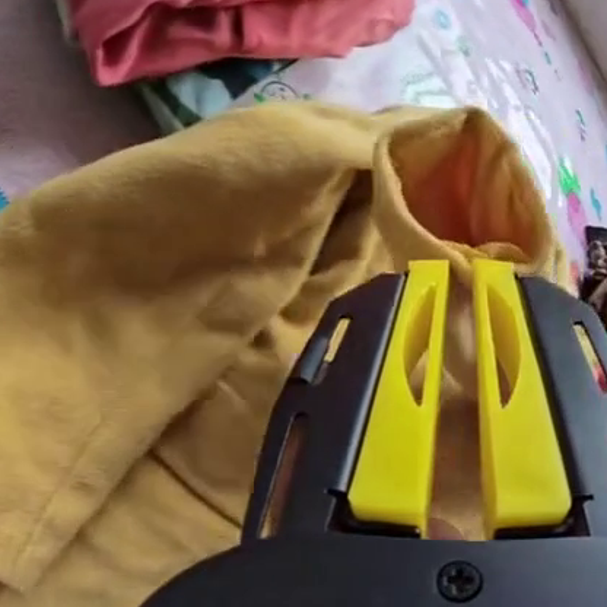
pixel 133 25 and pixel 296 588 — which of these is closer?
pixel 296 588

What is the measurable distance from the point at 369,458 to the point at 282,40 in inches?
10.77

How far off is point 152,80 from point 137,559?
0.293 metres

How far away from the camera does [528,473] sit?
0.061 metres

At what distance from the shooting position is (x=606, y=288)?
616 mm

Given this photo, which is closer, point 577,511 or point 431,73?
point 577,511

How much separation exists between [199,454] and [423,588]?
0.775 ft

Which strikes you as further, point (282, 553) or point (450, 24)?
point (450, 24)

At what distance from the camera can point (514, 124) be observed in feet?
2.078

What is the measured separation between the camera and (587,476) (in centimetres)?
5.6

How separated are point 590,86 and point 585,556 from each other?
5.143ft

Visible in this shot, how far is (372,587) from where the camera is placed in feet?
0.162

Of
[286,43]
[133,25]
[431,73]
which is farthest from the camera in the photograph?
[431,73]

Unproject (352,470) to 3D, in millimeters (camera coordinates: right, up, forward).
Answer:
(7, -30, 71)

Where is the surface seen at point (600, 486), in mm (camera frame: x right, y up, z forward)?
(48, -33, 53)

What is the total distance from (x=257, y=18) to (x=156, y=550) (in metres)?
0.337

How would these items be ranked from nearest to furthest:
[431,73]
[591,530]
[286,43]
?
[591,530] → [286,43] → [431,73]

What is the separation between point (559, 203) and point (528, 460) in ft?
2.730

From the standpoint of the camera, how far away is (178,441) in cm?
25.7

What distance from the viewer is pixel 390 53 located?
0.465 meters

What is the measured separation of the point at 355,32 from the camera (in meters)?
0.300

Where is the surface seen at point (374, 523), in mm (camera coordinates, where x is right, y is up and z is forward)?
(10, -38, 65)

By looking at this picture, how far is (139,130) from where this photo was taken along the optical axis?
0.968 ft
